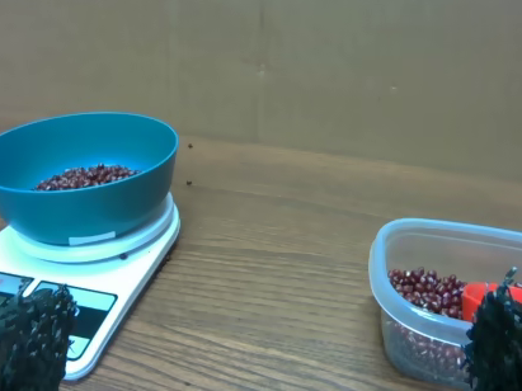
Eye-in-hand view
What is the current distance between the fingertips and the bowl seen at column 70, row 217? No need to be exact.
26 cm
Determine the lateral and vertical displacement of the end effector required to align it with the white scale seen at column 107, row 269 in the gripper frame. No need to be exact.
Left by 14 cm, then down by 15 cm
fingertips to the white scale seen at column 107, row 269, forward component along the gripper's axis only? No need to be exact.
20 cm
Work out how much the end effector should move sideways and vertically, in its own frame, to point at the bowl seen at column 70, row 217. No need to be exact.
Left by 16 cm, then down by 10 cm
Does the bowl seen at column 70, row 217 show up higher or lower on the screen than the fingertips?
Higher
